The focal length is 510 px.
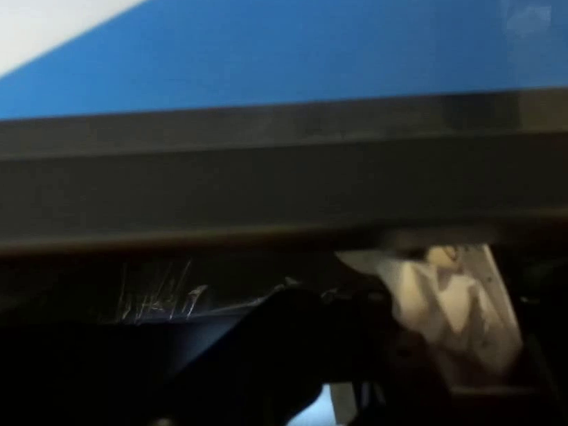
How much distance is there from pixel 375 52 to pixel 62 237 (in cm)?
6.4

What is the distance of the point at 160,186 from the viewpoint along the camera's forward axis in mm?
90

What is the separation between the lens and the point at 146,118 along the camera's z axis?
0.304 feet

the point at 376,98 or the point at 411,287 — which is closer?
the point at 376,98

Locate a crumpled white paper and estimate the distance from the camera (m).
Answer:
(453, 312), 0.117 m

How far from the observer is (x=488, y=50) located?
87 mm

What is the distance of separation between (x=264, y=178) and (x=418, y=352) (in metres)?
0.045

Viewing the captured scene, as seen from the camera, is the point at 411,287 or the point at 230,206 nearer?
the point at 230,206

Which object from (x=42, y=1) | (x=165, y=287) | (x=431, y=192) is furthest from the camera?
(x=165, y=287)

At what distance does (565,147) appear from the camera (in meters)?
0.081

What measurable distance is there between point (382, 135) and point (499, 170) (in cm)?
2.0

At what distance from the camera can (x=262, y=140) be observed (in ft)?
0.290

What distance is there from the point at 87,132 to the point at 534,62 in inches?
3.14

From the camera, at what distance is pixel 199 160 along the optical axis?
0.090m

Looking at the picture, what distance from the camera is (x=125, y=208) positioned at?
0.294 feet

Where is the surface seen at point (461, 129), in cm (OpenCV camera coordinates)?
(3.0, -1.4, 8.4)

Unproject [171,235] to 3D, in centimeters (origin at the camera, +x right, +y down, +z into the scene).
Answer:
(-1.9, 0.4, 8.9)

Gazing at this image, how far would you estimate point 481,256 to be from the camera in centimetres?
12.4
